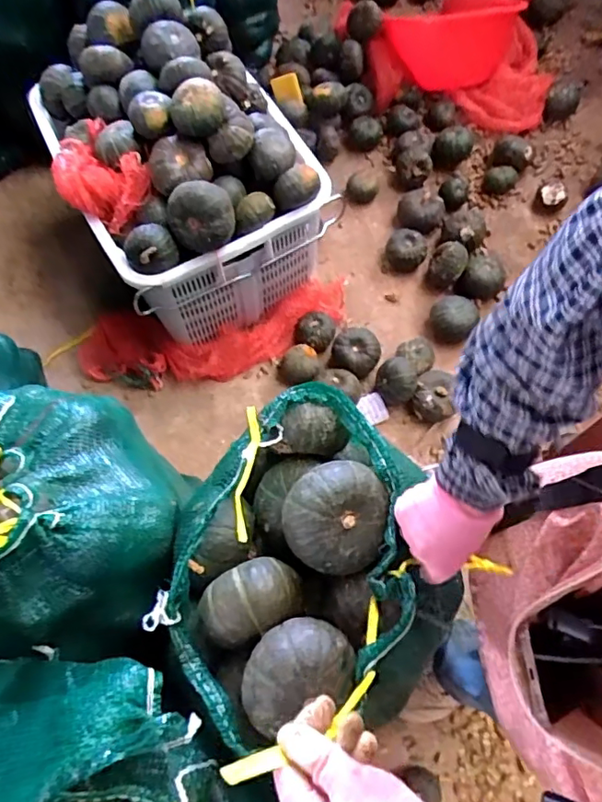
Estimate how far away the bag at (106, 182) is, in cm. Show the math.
Endpoints: (61, 141), (139, 208)
Actual size ≈ 19.1 cm
Size in pixels = √((139 − 61)² + (208 − 141)²) = 103 px
Focal length ≈ 540 px
Distance = focal length × actual size / size in pixels = 540 × 19.1 / 103 = 100.1 cm
